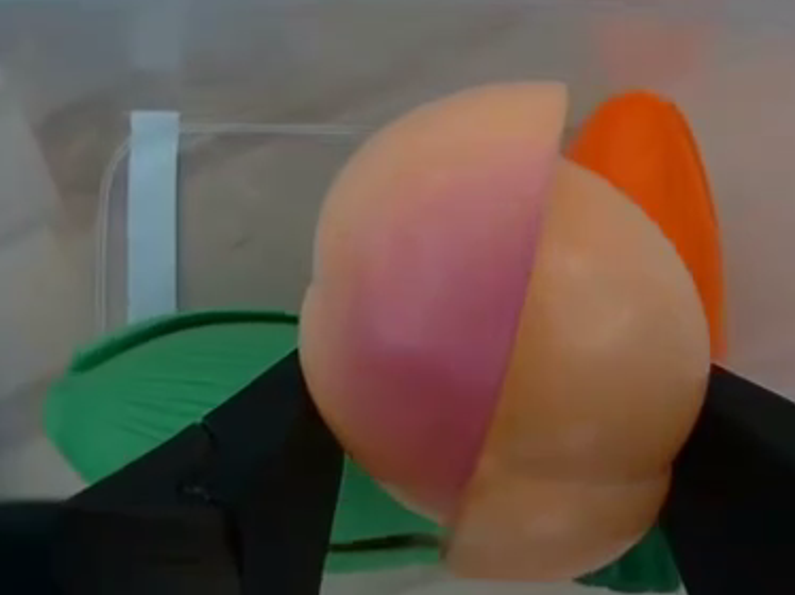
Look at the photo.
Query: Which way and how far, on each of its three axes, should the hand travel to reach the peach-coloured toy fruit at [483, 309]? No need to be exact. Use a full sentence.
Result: For the tool tip to get to the peach-coloured toy fruit at [483, 309], move it 0 centimeters to the left, 2 centimeters up and 3 centimeters back.
